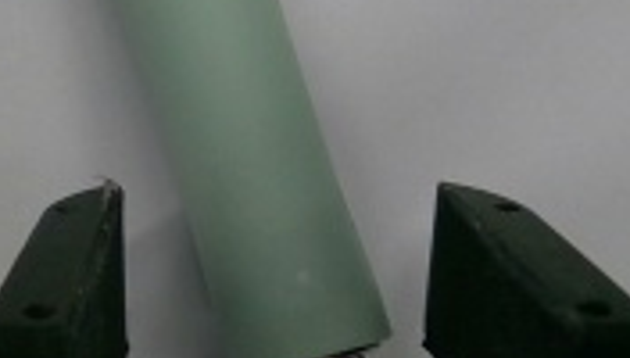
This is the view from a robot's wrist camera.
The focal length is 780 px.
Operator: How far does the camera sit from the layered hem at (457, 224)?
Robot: I'd need a view that shows the layered hem, and this one doesn't.
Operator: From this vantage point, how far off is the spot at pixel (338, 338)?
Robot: 100 mm.
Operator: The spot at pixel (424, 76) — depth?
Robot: 143 mm.
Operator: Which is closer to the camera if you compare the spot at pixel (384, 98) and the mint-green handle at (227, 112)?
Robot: The mint-green handle at (227, 112).
